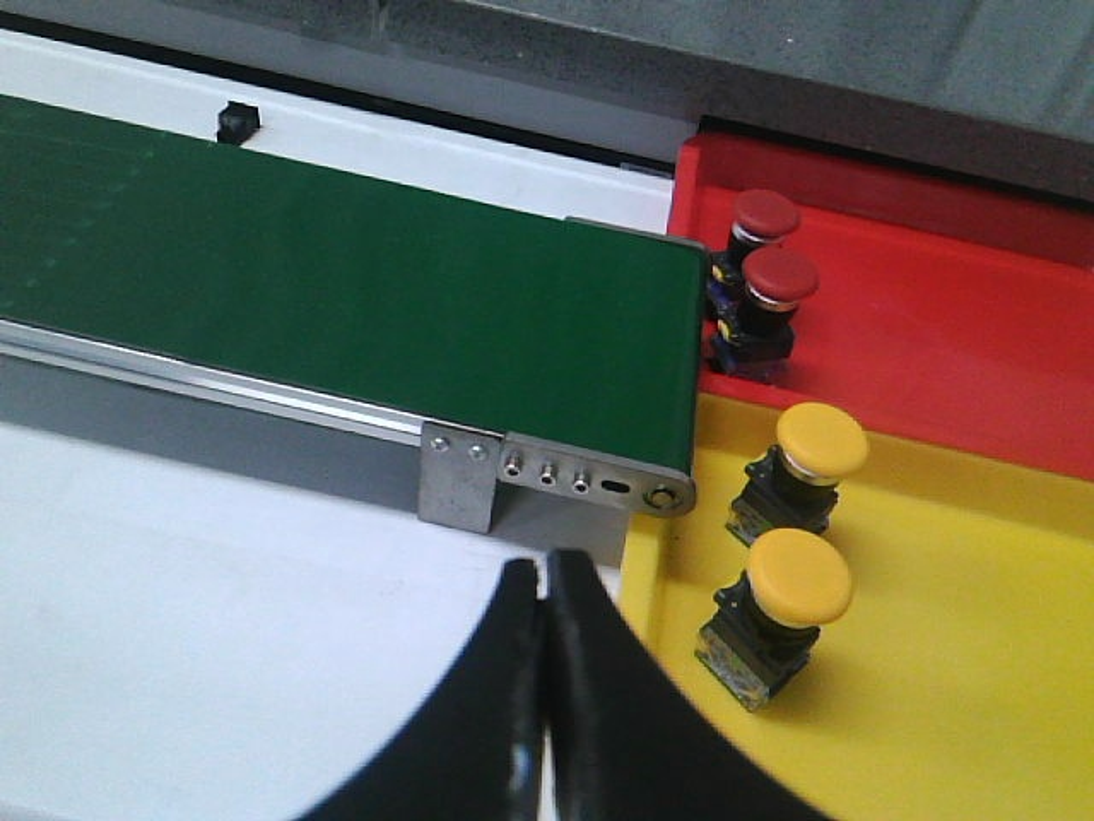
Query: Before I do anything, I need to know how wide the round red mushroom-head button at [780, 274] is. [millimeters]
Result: 36
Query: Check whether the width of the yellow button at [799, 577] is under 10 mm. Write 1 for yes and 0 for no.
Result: 0
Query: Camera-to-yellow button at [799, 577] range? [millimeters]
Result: 298
